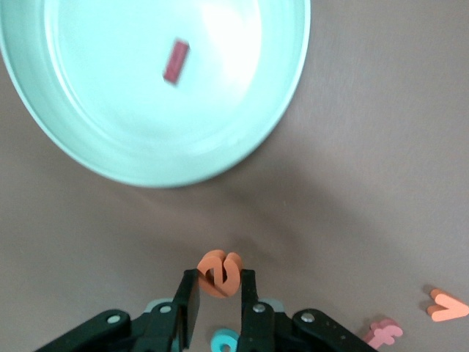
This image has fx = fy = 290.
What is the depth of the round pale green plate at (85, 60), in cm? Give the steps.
Actual size ≈ 18.0 cm
Opposite edges: (19, 93), (292, 93)
Apparent size = 292 − 19 = 273 px
Distance from the camera = focal length × actual size ÷ apparent size = 290 × 18.0 ÷ 273 = 19.1 cm
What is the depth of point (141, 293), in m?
0.242
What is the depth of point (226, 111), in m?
0.192
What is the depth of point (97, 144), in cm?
20.3
